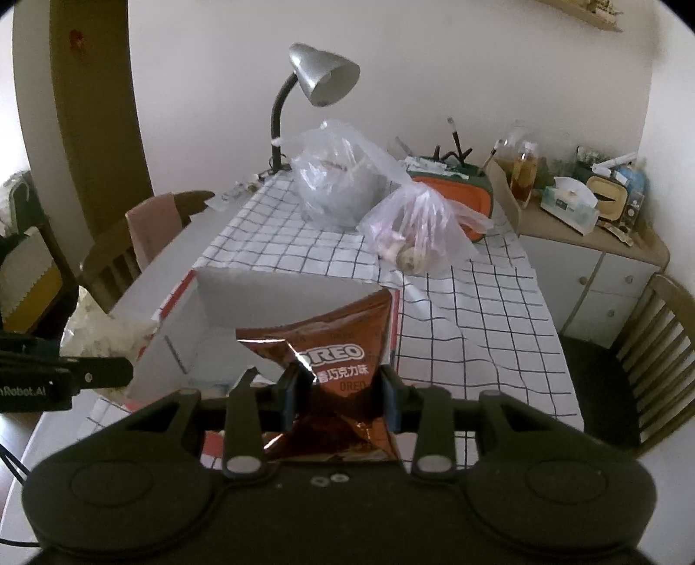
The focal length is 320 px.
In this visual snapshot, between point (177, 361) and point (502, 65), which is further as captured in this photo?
point (502, 65)

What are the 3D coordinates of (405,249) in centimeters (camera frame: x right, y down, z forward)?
(11.3, -8.3, 56.2)

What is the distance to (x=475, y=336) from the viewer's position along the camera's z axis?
18.38 inches

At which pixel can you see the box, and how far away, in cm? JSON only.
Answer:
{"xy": [278, 299], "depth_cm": 42.4}

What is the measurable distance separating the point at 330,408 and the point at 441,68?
98.0 cm

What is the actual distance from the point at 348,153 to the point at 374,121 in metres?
0.365

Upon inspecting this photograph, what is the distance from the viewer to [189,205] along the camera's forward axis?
819 millimetres

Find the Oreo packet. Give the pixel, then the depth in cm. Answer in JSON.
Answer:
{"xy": [336, 352], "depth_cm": 12.6}

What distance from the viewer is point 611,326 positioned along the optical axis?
2.605ft

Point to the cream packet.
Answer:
(104,337)

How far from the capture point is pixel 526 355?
43.3 cm

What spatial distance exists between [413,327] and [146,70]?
124.0cm

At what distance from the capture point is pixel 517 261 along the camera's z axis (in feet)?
2.005

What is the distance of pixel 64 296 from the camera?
4.778 ft

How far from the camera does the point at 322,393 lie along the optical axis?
0.116 meters

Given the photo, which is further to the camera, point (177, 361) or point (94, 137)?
point (94, 137)

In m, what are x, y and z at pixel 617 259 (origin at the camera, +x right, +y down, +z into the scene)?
(0.774, -0.102, 0.657)

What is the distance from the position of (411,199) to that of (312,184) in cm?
22.0

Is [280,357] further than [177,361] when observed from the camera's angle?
No

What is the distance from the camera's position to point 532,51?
0.623 metres
